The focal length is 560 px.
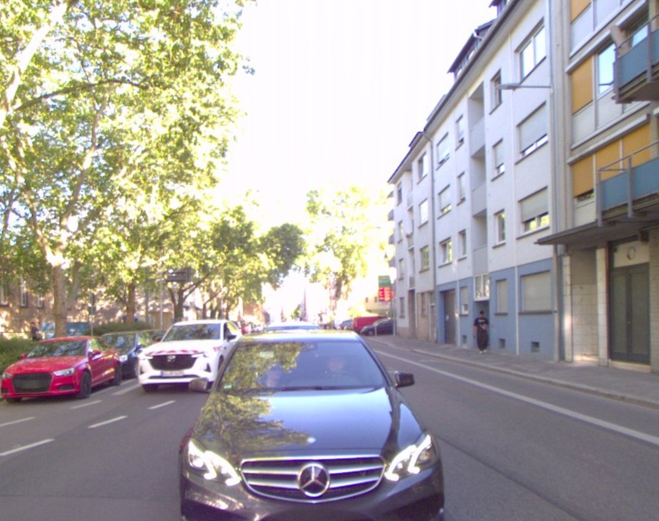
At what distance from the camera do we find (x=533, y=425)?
8817mm

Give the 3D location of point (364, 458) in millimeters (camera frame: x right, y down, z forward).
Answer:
(216, 1291, 3536)

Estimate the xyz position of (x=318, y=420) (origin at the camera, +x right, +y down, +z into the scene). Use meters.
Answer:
(-0.10, 1.24, 4.20)

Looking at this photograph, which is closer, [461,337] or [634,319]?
[634,319]

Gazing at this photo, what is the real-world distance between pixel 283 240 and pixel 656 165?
38.1m

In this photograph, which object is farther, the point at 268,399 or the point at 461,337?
the point at 461,337

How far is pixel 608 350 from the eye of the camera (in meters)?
15.7

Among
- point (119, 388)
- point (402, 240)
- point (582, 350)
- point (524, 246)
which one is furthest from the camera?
point (402, 240)

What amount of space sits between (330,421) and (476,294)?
2358cm

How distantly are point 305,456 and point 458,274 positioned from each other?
26.4m

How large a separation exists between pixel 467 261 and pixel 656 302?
1398cm

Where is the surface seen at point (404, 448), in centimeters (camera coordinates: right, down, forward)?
(49, 126, 365)

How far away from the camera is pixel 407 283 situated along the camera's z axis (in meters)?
41.4

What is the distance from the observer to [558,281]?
1803 cm

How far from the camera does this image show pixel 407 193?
41.4 metres

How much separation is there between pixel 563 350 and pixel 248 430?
53.3ft

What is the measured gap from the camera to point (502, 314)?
912 inches

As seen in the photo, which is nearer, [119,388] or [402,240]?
[119,388]

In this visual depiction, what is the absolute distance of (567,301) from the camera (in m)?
17.9

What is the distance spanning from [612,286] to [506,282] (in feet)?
24.2

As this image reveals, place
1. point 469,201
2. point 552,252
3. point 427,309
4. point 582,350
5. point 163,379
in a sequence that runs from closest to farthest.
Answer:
point 163,379 < point 582,350 < point 552,252 < point 469,201 < point 427,309

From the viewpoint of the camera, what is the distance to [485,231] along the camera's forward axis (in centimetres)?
2714

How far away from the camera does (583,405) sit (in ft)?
36.3
